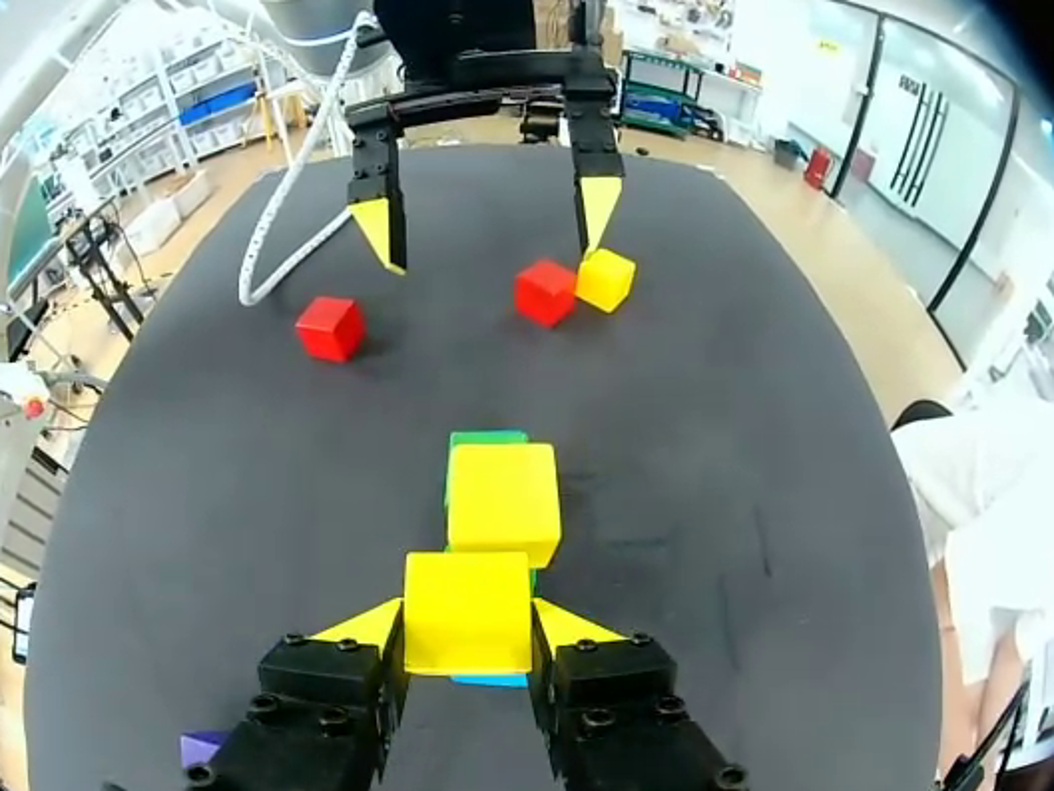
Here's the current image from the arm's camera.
(1) After a horizontal mirror of the image, is the small red cube seen at (331, 325) found to the right or left of the yellow cube seen at (503, 487)?
Solution: right
(2) Suppose a camera move to centre the small red cube seen at (331, 325) is too large. Which side of centre will the small red cube seen at (331, 325) end up on, left or right?
Solution: right
